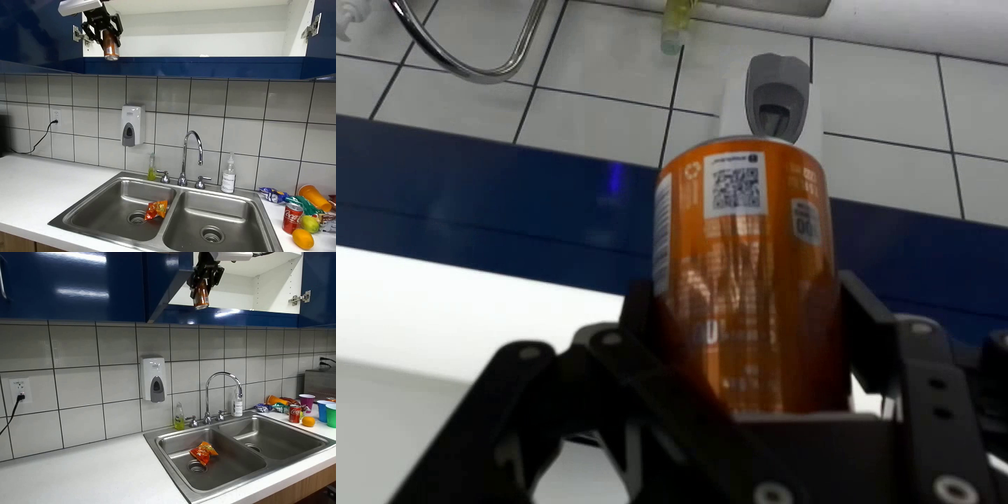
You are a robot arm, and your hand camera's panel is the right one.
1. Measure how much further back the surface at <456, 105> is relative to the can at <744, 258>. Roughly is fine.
Close to 57 cm.
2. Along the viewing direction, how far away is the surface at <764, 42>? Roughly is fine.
Looks like 83 cm.
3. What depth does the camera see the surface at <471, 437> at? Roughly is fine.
Depth: 9 cm.
